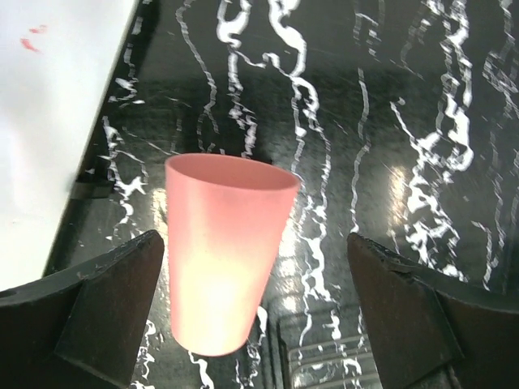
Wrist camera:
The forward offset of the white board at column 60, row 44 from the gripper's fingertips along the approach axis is nine centimetres.
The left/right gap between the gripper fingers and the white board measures eleven centimetres to the left.
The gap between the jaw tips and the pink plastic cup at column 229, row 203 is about three centimetres.
